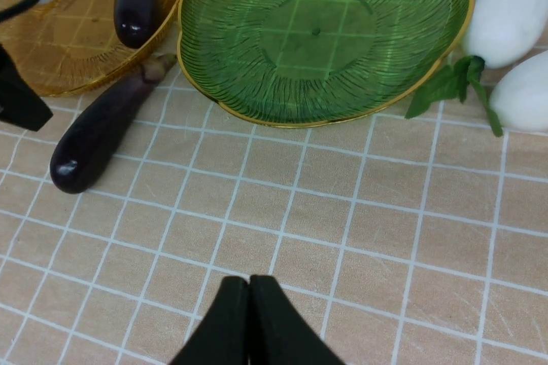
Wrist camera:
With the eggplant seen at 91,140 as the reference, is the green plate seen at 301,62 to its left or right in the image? right
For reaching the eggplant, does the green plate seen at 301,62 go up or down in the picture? down
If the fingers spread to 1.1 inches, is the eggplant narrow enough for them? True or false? false
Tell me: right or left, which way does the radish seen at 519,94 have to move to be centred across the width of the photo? left
